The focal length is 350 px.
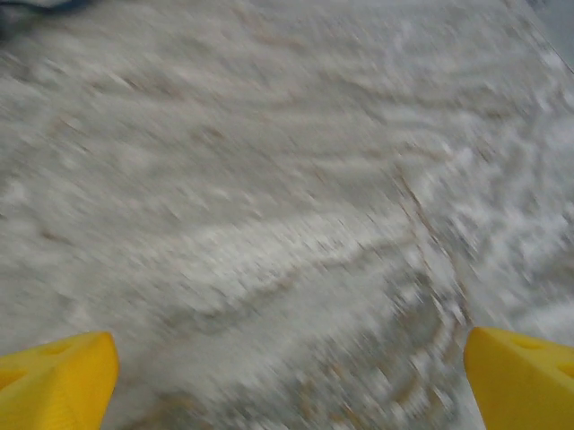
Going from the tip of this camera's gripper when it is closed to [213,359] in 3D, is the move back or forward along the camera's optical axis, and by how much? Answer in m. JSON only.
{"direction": "forward", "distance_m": 0.028}

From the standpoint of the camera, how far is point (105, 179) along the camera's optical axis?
0.158 meters

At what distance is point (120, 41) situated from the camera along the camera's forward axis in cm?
21.4

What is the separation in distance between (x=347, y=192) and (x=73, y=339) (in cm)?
11.9

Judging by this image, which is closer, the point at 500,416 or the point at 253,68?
the point at 500,416

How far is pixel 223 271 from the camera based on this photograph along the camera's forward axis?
0.454ft

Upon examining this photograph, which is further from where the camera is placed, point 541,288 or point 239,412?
point 541,288

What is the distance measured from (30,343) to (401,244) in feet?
0.474

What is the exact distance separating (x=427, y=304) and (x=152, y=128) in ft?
0.497

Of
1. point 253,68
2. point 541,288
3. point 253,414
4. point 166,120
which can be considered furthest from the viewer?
point 253,68

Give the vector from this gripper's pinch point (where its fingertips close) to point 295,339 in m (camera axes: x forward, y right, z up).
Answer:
(0.033, 0.002, -0.010)

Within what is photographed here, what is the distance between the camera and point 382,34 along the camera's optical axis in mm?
235

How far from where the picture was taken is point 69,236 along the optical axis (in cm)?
14.2

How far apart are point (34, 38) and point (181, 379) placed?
221 mm

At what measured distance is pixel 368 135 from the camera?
18.3cm

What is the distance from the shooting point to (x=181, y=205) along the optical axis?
15.3cm

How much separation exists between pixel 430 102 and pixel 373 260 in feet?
0.364

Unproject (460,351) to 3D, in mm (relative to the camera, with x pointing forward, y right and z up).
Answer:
(128, 63, -50)

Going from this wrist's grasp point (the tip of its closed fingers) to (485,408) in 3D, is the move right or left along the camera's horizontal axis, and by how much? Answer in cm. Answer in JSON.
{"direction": "right", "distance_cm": 4.8}

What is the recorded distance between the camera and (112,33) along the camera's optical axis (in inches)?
8.57

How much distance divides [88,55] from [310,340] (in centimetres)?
20.3

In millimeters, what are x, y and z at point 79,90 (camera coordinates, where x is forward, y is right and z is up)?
(189, -114, 68)

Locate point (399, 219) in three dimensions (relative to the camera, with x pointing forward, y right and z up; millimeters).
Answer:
(157, 50, -2)

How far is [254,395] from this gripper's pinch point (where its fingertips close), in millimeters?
36

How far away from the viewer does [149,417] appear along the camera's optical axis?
0.364ft

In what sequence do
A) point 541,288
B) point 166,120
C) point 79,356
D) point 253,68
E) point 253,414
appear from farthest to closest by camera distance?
point 253,68 → point 166,120 → point 541,288 → point 253,414 → point 79,356

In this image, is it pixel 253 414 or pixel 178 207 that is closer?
pixel 253 414
